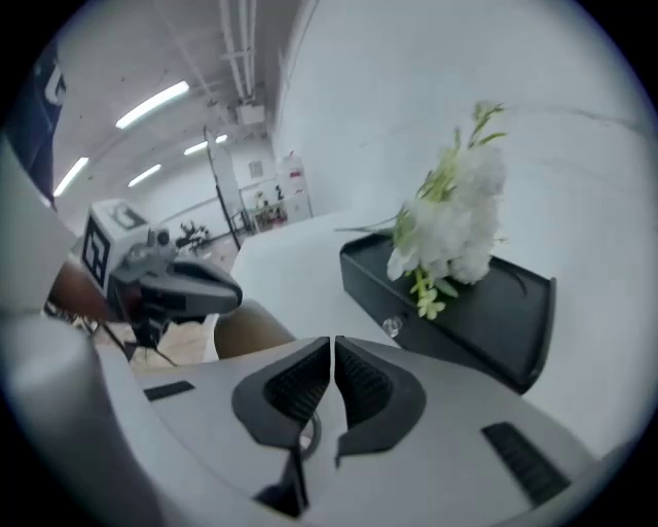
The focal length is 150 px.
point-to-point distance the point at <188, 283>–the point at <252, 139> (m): 6.031
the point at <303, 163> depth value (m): 1.554
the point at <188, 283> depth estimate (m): 0.122
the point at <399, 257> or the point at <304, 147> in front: point at <399, 257>
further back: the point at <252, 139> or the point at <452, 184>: point at <252, 139>
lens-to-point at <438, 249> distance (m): 0.100
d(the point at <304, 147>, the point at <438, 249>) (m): 1.732
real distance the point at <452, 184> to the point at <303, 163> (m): 1.846
